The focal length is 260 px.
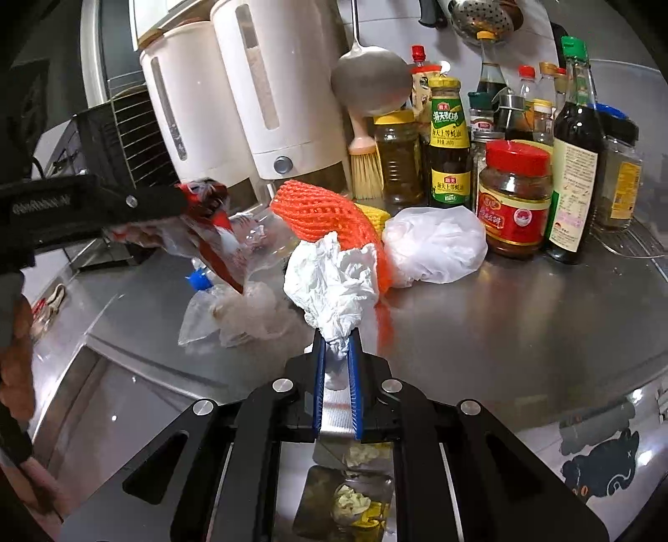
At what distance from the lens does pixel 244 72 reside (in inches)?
9.90

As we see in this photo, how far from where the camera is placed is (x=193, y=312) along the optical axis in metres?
0.26

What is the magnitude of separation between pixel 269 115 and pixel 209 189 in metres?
0.22

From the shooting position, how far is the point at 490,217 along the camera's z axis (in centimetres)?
21.7

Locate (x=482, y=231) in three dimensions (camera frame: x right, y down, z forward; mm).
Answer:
(136, -39, 205)

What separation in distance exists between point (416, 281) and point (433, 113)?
19.3 cm

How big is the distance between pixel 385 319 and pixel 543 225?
19.0 cm

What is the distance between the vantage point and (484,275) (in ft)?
0.71

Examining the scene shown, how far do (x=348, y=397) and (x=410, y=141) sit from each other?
1.042ft

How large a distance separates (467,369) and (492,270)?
117mm

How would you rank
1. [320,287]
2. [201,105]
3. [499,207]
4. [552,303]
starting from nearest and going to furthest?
[320,287] → [552,303] → [499,207] → [201,105]

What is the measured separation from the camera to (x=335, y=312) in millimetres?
114

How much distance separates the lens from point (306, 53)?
246 mm

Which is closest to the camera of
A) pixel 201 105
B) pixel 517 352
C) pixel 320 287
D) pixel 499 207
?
pixel 320 287

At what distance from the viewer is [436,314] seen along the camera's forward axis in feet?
0.64

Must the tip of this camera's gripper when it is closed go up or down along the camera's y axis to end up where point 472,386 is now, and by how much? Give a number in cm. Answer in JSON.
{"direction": "down", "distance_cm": 3.7}

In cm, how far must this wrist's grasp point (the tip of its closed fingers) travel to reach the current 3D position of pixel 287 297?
13.2

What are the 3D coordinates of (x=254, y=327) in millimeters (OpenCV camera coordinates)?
(-71, 49, 224)

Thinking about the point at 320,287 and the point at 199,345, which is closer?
the point at 320,287

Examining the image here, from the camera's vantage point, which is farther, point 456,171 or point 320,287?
point 456,171

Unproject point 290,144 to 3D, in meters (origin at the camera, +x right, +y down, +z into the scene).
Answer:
(-0.058, -0.177, 0.315)

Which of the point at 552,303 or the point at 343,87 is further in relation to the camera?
the point at 343,87

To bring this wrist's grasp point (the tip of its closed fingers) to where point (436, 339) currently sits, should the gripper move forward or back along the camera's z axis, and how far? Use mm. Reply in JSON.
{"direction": "forward", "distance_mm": 49}

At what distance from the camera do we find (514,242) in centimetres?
20.7

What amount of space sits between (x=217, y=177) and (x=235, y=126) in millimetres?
93

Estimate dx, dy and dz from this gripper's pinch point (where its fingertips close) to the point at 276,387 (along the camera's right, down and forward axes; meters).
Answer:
(-0.019, 0.000, -0.054)

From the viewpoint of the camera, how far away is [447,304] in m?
0.20
